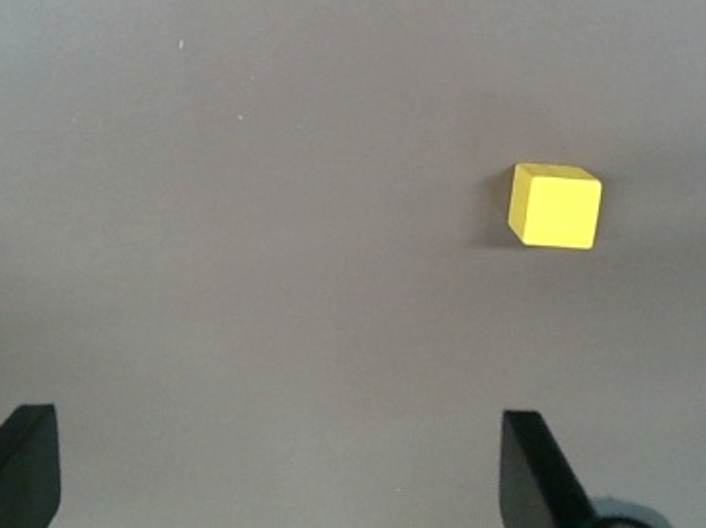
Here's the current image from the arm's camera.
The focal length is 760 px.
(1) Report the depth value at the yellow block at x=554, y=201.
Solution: Close to 515 millimeters.
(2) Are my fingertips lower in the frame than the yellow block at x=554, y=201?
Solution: Yes.
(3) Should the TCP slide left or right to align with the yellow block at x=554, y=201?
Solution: Pretty sure it's right.
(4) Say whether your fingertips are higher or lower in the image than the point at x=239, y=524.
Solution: In the image, the fingertips appear higher than the point at x=239, y=524.
